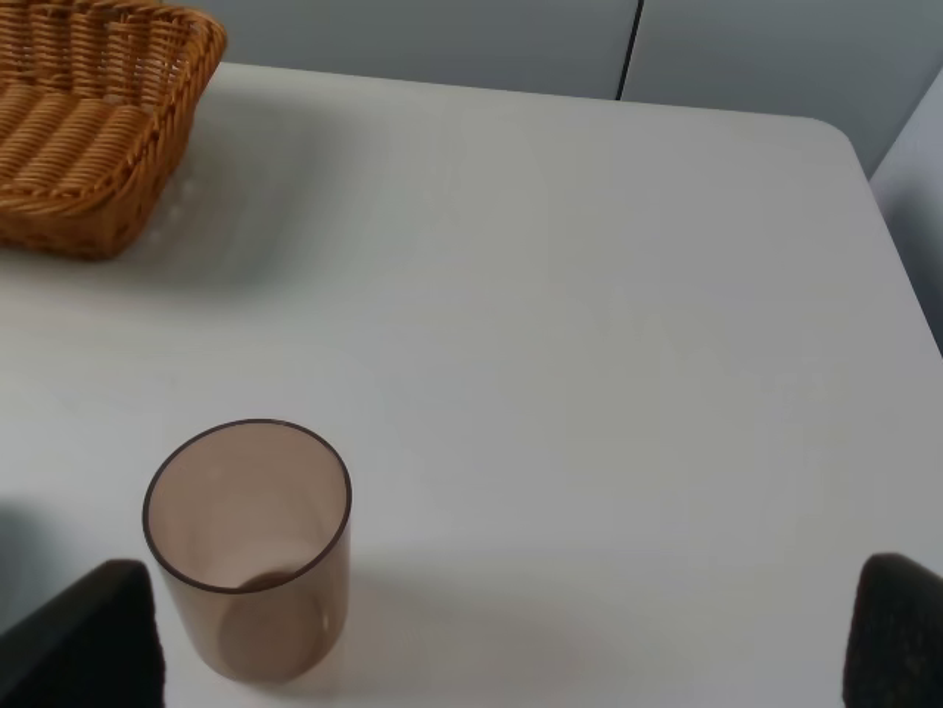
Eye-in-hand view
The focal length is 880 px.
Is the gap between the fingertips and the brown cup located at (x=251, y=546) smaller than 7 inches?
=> no
